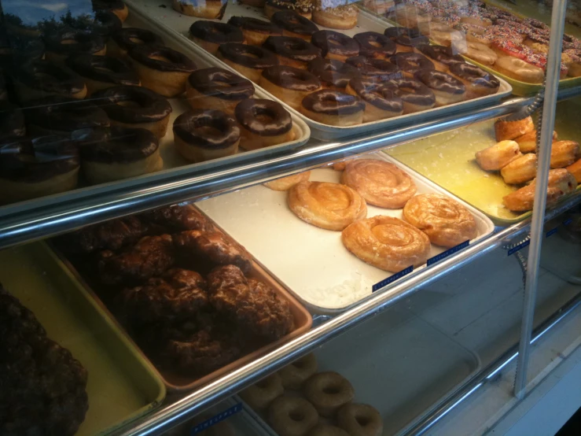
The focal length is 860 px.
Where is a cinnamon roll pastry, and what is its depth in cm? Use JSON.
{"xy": [387, 242], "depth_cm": 118.1}
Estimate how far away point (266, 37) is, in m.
1.155
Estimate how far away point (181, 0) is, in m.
1.179
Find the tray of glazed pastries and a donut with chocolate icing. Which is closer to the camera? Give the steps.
Tray of glazed pastries: pixel (345, 228), depth: about 120.4 cm
Donut with chocolate icing: pixel (117, 153), depth: about 83.0 cm
Depths: 83.0 < 120.4
Answer: donut with chocolate icing
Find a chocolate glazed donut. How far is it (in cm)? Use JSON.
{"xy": [137, 112], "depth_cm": 88.5}
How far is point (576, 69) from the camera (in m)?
1.367
